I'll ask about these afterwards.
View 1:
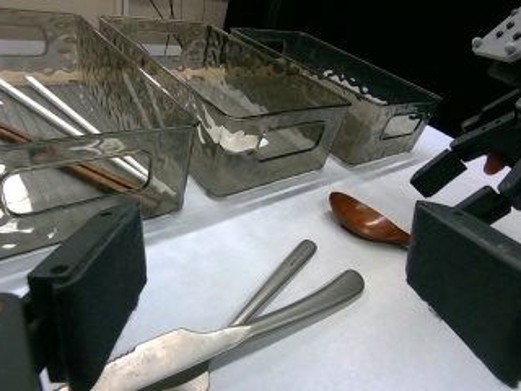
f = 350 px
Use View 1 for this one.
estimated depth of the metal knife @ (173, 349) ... 7.2 inches.
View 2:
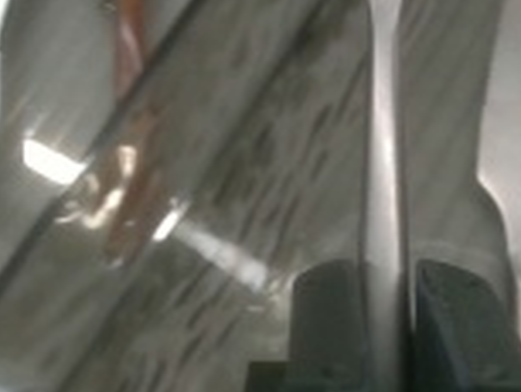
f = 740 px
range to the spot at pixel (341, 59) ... 10.2 inches.
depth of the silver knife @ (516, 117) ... 9.3 inches.
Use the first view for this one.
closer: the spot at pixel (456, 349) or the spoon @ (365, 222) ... The spot at pixel (456, 349).
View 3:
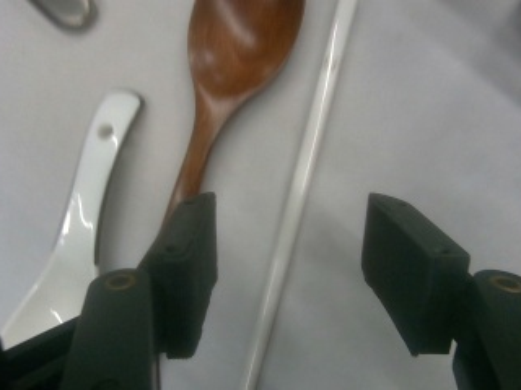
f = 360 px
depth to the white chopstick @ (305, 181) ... 5.4 inches.
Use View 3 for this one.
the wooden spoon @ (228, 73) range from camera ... 5.1 inches.
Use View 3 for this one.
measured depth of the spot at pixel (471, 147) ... 5.3 inches.
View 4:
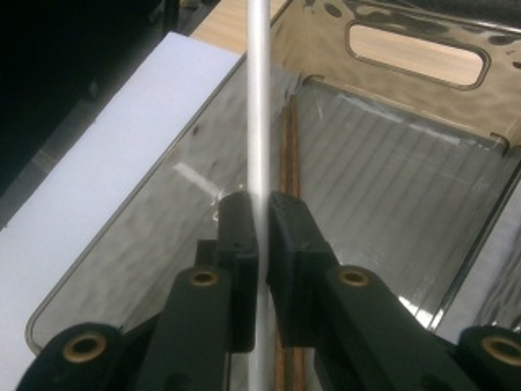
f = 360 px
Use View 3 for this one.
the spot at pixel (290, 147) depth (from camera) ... 5.5 inches.
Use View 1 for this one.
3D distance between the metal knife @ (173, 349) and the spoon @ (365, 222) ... 7.5 inches.
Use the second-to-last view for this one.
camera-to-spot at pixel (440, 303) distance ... 2.8 inches.
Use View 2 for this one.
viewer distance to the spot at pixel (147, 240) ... 8.2 inches.
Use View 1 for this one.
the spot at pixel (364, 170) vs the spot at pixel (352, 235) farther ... The spot at pixel (364, 170).
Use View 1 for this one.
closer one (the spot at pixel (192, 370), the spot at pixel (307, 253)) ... The spot at pixel (192, 370).
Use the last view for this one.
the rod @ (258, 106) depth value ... 3.5 inches.
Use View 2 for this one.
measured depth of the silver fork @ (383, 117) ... 3.7 inches.
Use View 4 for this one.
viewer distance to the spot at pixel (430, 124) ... 10.0 inches.
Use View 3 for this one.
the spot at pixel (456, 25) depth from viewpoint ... 5.4 inches.
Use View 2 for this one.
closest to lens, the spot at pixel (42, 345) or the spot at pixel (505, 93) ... The spot at pixel (42, 345).
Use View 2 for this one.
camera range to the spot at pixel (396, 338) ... 3.3 inches.
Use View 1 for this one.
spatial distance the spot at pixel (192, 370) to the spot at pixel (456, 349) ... 6.8 inches.
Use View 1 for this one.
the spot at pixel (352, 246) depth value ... 11.6 inches.
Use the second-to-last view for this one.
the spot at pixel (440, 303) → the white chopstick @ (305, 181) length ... 3.0 inches.
